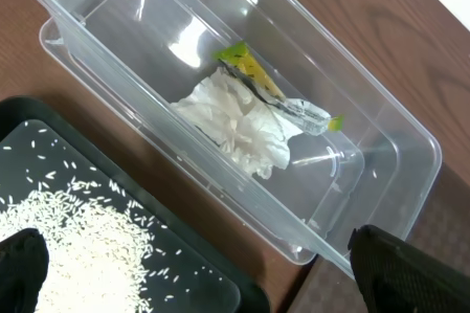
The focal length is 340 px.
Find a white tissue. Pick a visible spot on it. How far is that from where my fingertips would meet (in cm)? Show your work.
Where the fingertips would meet: at (192, 245), depth ~ 9.5 cm
White tissue: at (243, 125), depth ~ 29.7 cm
Ahead = object depth - fingertip depth = 29.7 - 9.5 = 20.2 cm
Right of the fingertips ~ 4.2 cm
Down from the fingertips ~ -3.4 cm
Straight-line distance = sqrt(ahead**2 + right**2 + down**2) = sqrt(20.2**2 + 4.2**2 + (-3.4)**2) = 20.9 cm
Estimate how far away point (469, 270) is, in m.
0.38
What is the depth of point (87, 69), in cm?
30.5
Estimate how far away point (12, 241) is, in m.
0.08
